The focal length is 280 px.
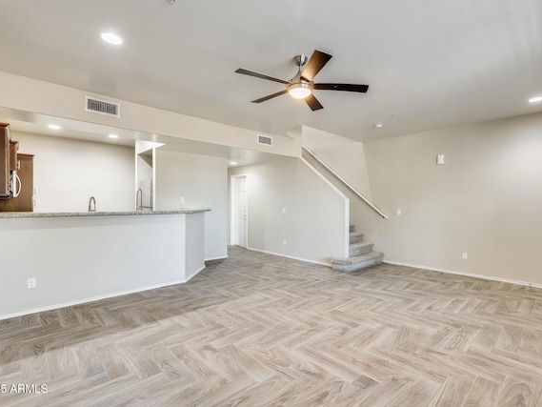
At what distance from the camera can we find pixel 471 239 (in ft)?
15.8

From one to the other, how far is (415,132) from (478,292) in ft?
10.3

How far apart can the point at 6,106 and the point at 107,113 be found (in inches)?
37.9

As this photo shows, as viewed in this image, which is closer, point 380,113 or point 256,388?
point 256,388

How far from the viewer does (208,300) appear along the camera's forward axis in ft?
12.4

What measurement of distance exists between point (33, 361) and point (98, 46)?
2.78 metres

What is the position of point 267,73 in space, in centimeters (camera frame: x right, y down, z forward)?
(-3, -144, 311)

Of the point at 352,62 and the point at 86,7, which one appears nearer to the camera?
the point at 86,7

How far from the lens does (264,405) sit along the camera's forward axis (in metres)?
1.83

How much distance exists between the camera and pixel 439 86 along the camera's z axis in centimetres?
330

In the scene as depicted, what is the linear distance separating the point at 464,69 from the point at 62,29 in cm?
380

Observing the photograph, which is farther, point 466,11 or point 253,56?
point 253,56

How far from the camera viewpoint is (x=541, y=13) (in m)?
2.01

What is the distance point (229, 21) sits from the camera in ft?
7.33

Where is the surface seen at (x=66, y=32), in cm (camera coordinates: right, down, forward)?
(-172, -144, 246)

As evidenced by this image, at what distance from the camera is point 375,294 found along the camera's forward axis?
4.00m

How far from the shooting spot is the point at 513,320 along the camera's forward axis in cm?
302

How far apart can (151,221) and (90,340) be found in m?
1.85

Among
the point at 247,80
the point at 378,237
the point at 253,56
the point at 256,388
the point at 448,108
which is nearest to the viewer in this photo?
the point at 256,388

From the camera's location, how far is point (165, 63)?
9.62 feet

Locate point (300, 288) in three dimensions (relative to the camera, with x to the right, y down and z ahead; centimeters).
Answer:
(47, 131, 431)

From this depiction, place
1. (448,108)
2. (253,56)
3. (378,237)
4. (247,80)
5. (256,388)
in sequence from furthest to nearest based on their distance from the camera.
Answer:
(378,237) → (448,108) → (247,80) → (253,56) → (256,388)

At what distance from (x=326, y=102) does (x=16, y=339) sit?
4.30 m
